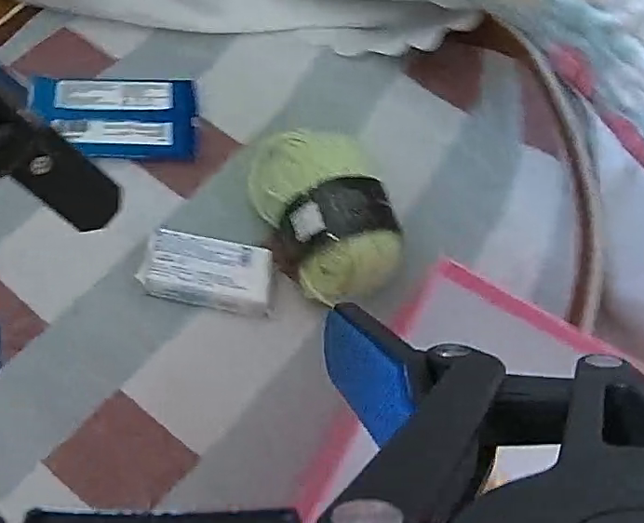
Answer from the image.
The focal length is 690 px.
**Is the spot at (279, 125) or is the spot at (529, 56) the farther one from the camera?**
spot at (279, 125)

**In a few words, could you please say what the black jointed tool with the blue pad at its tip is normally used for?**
Gripping and picking up objects.

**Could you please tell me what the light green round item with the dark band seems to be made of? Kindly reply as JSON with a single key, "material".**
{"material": "yarn"}

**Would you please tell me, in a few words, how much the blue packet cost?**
Sorry, the photo can't show that.

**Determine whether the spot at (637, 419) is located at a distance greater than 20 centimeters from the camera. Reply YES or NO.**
NO.

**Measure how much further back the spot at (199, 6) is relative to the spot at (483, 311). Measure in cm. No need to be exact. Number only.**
15

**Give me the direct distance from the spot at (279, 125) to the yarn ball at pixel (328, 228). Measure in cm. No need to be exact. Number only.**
15

